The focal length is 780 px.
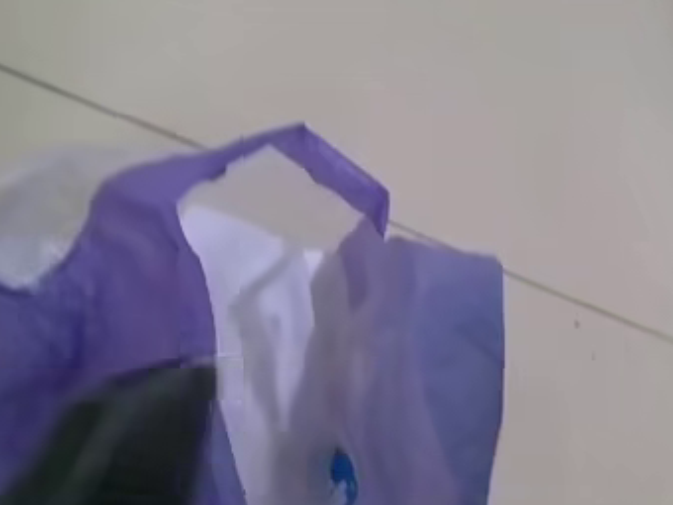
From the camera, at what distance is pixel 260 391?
18.9 cm

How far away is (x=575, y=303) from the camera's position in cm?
30.5

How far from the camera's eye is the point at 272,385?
0.191m

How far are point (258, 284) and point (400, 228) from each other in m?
0.066

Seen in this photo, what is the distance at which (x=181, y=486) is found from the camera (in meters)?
0.086

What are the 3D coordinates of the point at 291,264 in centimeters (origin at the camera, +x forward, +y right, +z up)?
(21.7, -1.2, -0.4)

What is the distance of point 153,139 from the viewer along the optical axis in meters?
0.227

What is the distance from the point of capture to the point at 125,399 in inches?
3.14

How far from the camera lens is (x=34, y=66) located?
0.222 metres

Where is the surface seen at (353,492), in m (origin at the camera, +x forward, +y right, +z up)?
(0.165, 0.004, -0.052)

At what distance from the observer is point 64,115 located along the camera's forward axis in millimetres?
216

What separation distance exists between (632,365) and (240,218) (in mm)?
173

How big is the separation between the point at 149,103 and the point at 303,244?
62 mm

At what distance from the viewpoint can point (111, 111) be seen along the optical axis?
0.226m

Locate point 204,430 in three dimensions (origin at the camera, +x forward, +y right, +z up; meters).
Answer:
(0.099, -0.017, -0.023)
